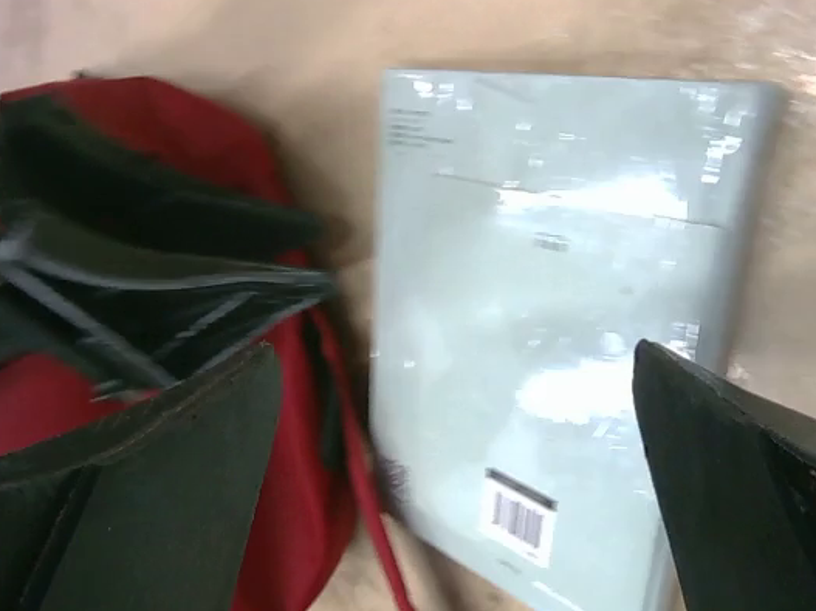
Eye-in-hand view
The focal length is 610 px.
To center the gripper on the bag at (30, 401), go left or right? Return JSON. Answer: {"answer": "left"}
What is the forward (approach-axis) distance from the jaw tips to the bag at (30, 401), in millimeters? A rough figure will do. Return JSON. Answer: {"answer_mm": 44}
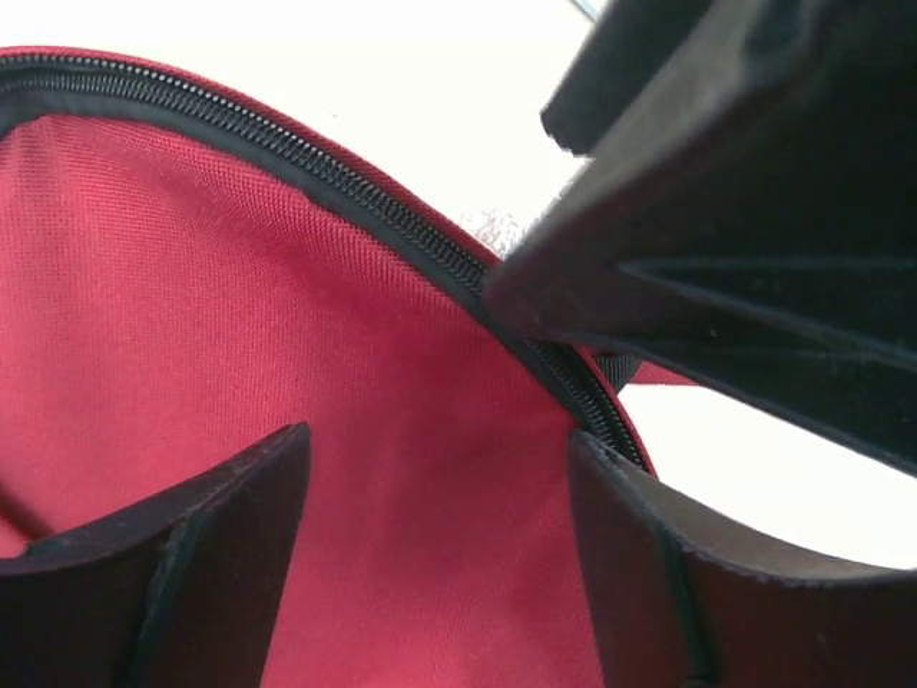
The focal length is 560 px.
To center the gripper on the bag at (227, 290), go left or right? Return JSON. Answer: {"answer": "left"}
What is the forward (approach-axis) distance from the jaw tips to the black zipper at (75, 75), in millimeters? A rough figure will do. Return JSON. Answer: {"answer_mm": 62}
